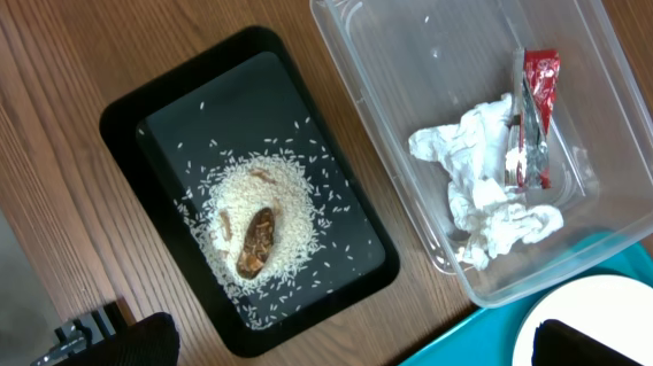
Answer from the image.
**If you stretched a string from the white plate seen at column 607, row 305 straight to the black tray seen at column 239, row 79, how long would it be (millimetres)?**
Approximately 447 millimetres.

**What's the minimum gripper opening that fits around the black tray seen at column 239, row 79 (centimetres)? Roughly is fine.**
My estimate is 19 centimetres.

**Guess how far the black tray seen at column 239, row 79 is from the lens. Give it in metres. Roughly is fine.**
About 0.37 metres.

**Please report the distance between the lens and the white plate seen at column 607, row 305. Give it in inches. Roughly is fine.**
15 inches or so.

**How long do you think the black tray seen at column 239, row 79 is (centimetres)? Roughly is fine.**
around 28 centimetres

